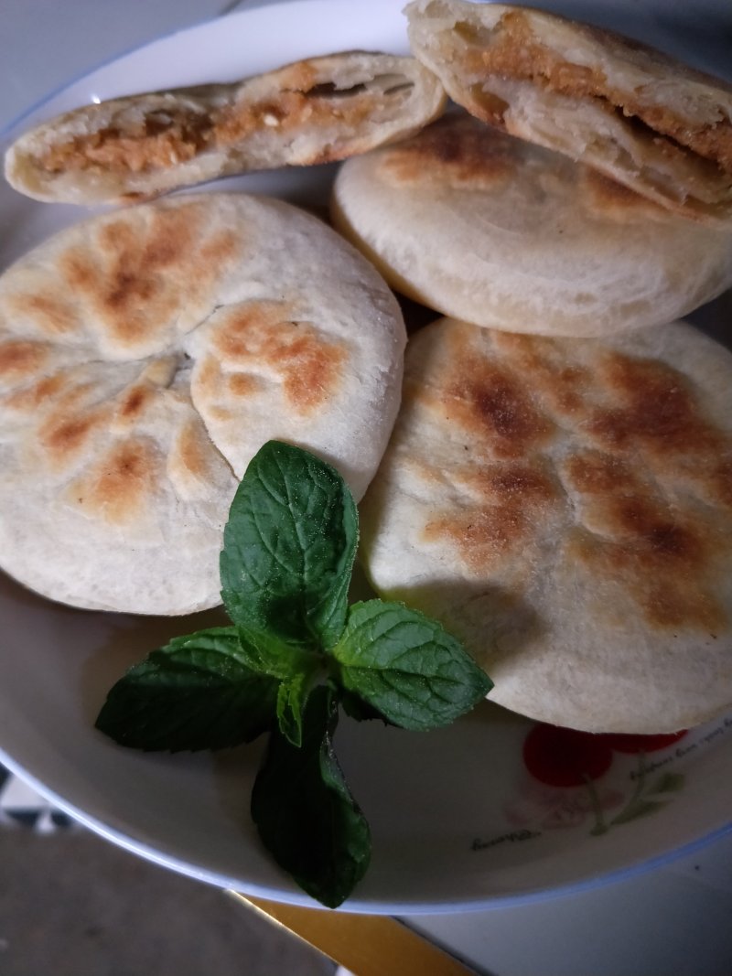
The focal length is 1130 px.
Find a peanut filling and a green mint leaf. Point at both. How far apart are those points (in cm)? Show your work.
Peanut filling: at (217, 128), depth ≈ 23.7 cm
Green mint leaf: at (312, 809), depth ≈ 18.7 cm
Gap across the image ≈ 13.0 cm
Depth gap = 23.7 - 18.7 = 5.0 cm
Straight-line distance = √(gap across the image² + depth gap²) = √(13.0² + 5.0²) = 13.9 cm
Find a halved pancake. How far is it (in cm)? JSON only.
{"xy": [223, 130], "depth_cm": 23.7}
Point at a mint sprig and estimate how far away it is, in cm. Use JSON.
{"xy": [296, 668], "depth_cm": 20.0}
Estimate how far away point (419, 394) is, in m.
0.23
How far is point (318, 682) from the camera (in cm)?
20.5
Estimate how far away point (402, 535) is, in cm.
21.0
